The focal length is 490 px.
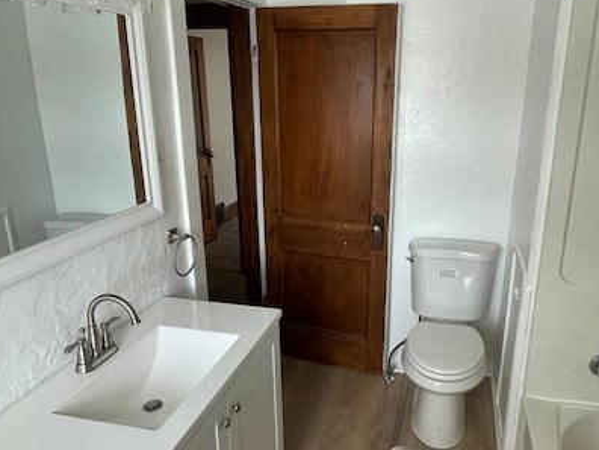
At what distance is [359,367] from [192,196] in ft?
4.58

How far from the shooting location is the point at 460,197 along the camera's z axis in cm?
242

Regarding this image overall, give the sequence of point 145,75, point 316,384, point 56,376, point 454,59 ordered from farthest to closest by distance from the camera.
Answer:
point 316,384 > point 454,59 > point 145,75 > point 56,376

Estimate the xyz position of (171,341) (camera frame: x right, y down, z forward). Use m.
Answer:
(-0.41, 0.38, 1.62)

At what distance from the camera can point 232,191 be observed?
6085mm

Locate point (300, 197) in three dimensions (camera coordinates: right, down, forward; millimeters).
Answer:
(12, -142, 2621)

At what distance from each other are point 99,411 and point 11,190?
24.3 inches

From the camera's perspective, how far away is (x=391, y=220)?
2.51 meters

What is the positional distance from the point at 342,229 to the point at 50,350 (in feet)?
4.98

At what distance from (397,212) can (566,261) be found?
0.98 meters

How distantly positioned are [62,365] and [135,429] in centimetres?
41

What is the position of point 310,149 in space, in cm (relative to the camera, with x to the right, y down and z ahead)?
(7, -38, 253)

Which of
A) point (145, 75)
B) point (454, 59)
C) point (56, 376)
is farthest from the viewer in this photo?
point (454, 59)

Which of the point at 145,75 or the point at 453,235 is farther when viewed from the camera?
the point at 453,235

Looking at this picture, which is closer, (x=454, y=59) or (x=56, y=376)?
(x=56, y=376)

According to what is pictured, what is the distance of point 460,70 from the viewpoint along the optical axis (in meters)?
2.27

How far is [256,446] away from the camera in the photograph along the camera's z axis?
1.58m

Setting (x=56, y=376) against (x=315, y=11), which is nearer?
(x=56, y=376)

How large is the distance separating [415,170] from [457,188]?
232 mm

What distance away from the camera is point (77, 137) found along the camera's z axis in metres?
1.47

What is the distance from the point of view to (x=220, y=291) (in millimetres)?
3949

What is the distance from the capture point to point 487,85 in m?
2.24

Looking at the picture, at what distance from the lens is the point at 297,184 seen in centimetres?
261
